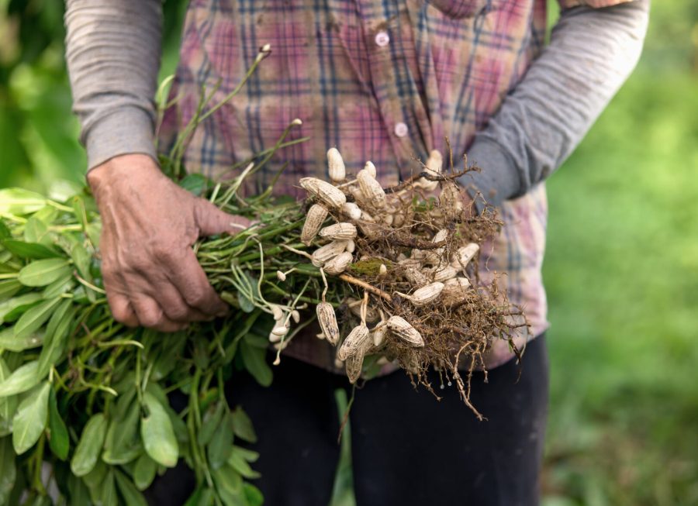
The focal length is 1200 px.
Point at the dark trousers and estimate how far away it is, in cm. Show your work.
Pixel: (393, 438)
Edge pixels: (154, 484), (542, 431)
Size in pixels = sqrt((542 - 154)**2 + (484 - 431)**2) = 392 px
Real size ~ 41.3 cm
Distance = focal length * real size / size in pixels = 1200 * 41.3 / 392 = 126.4 cm
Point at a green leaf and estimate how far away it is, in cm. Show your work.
Pixel: (158, 433)
Edge pixels: (146, 391), (167, 466)
Size in pixels = sqrt((167 - 146)**2 + (466 - 391)**2) = 78 px
Real size ~ 7.9 cm
Distance = focal length * real size / size in pixels = 1200 * 7.9 / 78 = 121.5 cm
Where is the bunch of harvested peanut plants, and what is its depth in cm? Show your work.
Pixel: (404, 271)
Edge pixels: (329, 150), (478, 415)
Size in pixels = sqrt((478 - 329)**2 + (415 - 150)**2) = 304 px
Real size ~ 27.9 cm
Distance = focal length * real size / size in pixels = 1200 * 27.9 / 304 = 110.1 cm
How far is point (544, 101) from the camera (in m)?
1.22
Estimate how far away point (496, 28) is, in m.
1.22
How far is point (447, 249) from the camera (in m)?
1.12
